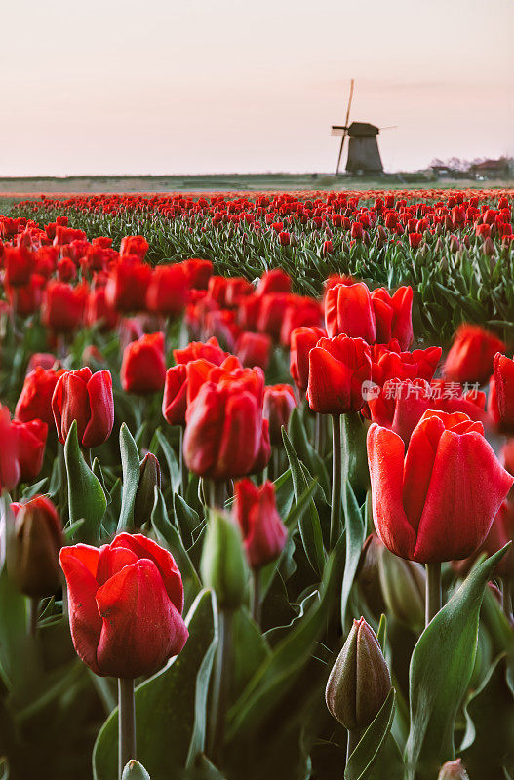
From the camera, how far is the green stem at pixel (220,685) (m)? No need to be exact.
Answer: ~0.57 m
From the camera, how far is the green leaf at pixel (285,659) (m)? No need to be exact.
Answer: ~0.59 m
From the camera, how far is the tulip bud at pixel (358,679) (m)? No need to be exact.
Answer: ~0.53 m
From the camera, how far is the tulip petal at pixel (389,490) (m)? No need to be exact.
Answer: ~0.57 m
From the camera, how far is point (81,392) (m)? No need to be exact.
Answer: ~0.80 m
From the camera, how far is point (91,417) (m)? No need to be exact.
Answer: ~0.81 m
